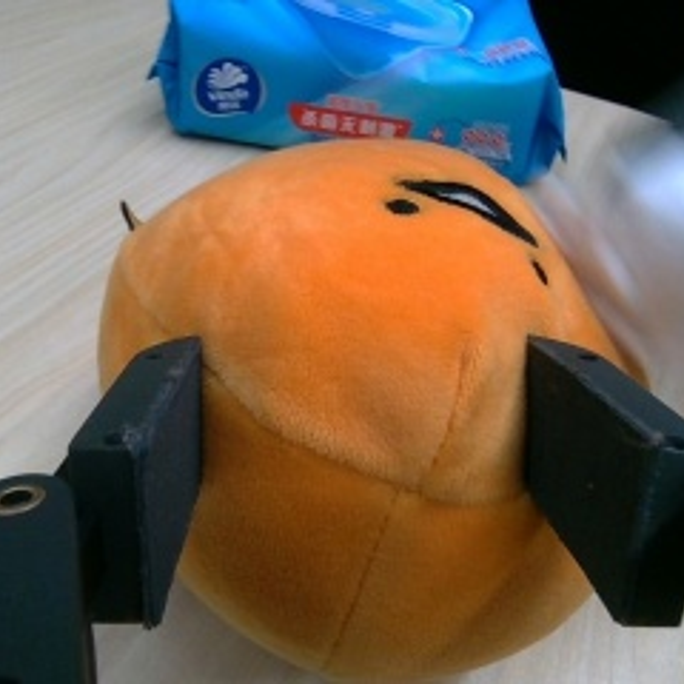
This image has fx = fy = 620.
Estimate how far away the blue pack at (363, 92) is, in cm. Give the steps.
True span ~ 19.8 cm
Opposite edges: (163, 92), (560, 92)
Span in pixels = 560 - 163 = 397 px
Depth = focal length * true span / span in pixels = 620 * 19.8 / 397 = 30.9 cm
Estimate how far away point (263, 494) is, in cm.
9.1
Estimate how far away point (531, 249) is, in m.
0.104
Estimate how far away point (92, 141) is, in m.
0.320
